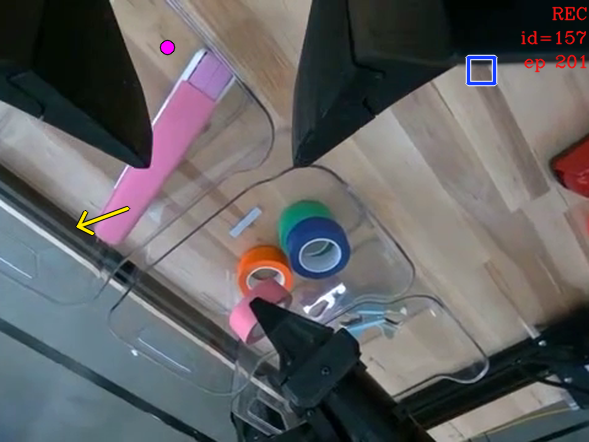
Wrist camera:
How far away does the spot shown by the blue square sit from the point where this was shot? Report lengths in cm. 37.7 cm
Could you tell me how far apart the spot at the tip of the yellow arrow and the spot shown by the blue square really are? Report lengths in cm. 42.3 cm
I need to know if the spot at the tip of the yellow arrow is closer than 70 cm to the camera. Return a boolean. true
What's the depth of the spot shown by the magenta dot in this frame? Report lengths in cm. 32.9 cm
